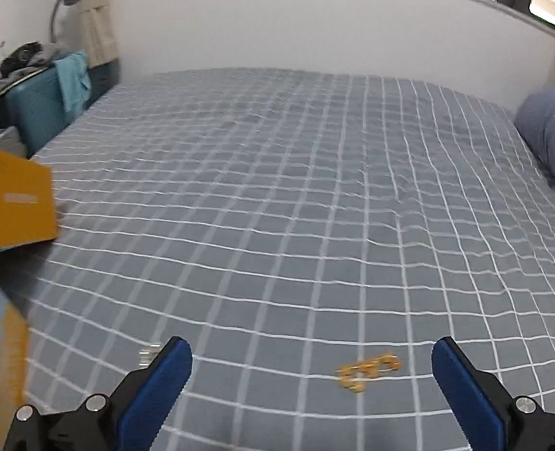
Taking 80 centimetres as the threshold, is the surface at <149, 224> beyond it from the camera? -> No.
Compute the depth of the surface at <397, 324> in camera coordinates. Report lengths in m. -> 0.269 metres.
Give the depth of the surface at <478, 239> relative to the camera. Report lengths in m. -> 0.375 metres.
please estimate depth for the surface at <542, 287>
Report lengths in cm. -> 28.9 centimetres.
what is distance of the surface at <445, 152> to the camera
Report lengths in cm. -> 59.3 centimetres.
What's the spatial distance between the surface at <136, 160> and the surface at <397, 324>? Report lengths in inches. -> 23.0 inches.
